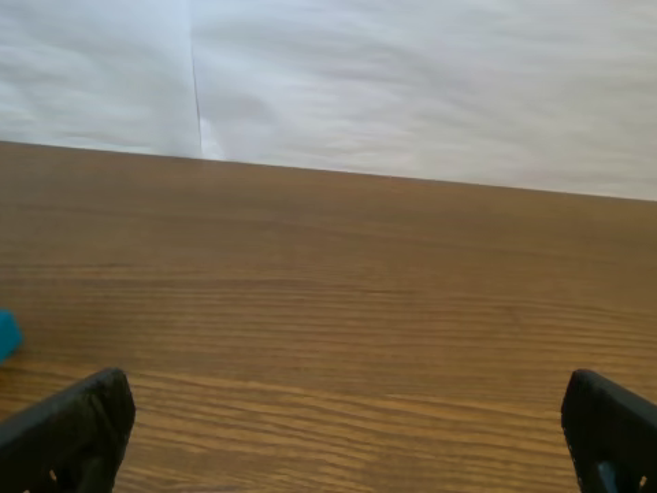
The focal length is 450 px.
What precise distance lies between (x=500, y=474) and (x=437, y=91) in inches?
17.47

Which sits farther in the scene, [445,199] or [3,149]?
[3,149]

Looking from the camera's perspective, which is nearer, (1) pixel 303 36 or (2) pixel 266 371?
(2) pixel 266 371

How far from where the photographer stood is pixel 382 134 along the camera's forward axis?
0.594m

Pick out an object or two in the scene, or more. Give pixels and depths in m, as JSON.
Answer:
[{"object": "white backdrop", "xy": [457, 82], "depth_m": 0.548}]

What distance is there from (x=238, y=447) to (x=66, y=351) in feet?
0.509

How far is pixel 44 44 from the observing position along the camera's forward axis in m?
0.581

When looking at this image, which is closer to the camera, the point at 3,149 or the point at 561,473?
the point at 561,473

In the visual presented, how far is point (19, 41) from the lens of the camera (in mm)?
584

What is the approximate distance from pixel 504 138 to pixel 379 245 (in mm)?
248

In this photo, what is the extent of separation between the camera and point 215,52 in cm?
56.2

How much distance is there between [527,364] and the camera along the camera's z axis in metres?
0.338

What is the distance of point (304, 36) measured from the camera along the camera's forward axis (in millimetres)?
540

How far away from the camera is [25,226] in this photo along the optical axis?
46.9 centimetres

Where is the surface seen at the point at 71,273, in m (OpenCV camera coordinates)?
(-0.230, 0.024, 0.409)

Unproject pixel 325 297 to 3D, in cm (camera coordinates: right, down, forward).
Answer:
(-0.2, 4.5, 39.6)

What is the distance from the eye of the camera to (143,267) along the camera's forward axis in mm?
420

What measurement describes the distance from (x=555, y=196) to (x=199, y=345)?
1.645ft
